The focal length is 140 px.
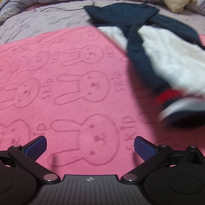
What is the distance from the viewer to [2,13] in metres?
0.606

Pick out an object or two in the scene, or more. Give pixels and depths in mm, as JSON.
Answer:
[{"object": "pink bunny-print blanket", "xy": [54, 88], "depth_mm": 246}]

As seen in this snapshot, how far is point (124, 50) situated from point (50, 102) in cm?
20.2

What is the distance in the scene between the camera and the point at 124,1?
2.233ft

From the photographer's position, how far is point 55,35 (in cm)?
39.1

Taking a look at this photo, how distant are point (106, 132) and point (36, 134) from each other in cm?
10.7

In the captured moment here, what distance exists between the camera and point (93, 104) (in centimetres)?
22.2

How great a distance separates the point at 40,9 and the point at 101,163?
0.900 metres

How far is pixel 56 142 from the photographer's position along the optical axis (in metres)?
0.183

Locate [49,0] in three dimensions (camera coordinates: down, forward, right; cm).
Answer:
(-68.5, 67.0, -33.3)

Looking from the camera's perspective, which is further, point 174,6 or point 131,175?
point 174,6

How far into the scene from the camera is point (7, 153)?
0.260ft

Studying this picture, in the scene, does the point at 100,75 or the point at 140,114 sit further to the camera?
the point at 100,75

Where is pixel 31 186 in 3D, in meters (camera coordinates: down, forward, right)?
(0.038, 0.047, -0.032)

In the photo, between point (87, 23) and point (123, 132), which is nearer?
point (123, 132)

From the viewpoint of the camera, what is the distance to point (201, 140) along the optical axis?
0.162 m

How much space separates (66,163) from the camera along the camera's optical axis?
0.539 feet

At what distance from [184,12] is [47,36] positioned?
89.9cm
